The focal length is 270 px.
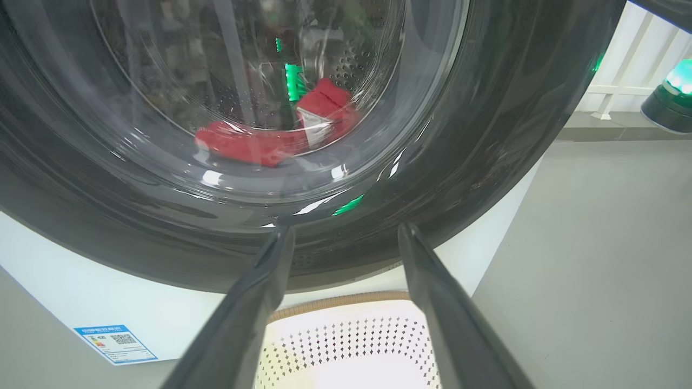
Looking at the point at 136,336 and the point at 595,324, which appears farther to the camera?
the point at 595,324

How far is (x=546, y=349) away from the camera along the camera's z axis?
46.8 centimetres

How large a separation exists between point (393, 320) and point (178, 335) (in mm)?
314

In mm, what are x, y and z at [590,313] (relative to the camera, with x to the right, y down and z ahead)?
(510, 261, 526)

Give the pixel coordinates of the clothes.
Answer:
(254, 145)

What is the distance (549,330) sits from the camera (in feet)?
1.635

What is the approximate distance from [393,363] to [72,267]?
0.463 meters

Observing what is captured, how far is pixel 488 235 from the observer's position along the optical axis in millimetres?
366

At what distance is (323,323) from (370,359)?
11.9 centimetres

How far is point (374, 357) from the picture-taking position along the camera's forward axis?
0.430 meters

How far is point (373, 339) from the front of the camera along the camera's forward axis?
1.365ft

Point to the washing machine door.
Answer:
(486, 162)

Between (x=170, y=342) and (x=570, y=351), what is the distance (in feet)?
2.228

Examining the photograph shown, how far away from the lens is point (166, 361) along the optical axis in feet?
1.287

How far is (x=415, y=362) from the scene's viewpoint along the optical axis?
424 millimetres

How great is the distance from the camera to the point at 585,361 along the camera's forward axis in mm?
446

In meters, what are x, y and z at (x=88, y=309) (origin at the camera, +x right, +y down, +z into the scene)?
(-0.326, 0.153, 0.316)

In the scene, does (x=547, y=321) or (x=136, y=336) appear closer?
(x=136, y=336)
